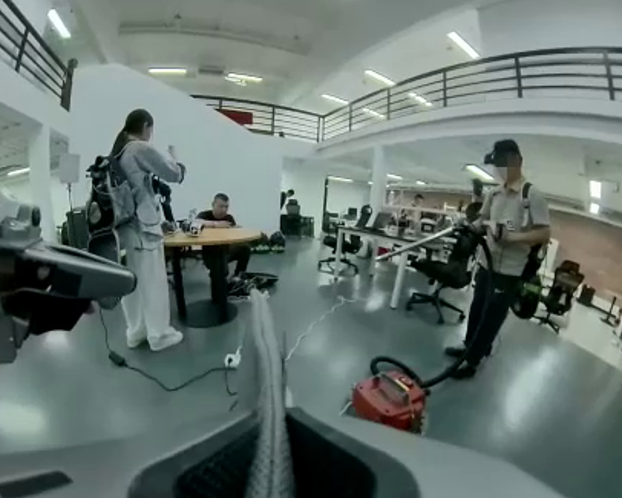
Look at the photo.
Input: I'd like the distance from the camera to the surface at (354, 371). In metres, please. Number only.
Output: 1.36
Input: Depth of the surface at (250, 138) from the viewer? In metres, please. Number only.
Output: 4.31
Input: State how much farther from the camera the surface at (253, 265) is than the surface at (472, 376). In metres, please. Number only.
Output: 2.30
